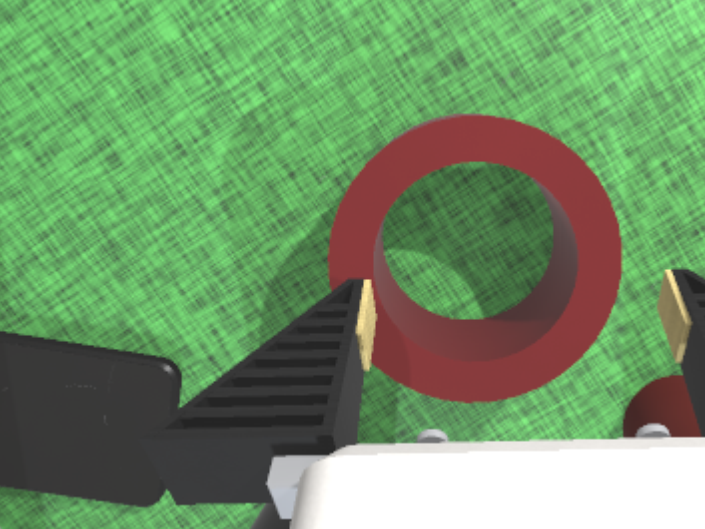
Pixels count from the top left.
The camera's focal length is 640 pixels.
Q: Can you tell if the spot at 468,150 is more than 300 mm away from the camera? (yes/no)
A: No.
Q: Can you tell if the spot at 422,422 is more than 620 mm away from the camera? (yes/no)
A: No.
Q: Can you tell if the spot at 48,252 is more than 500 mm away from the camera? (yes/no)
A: No.
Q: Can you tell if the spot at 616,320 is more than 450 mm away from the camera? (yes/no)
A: No.
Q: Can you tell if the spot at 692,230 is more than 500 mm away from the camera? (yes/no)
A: No.
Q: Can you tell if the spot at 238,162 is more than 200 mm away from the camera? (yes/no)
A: Yes.
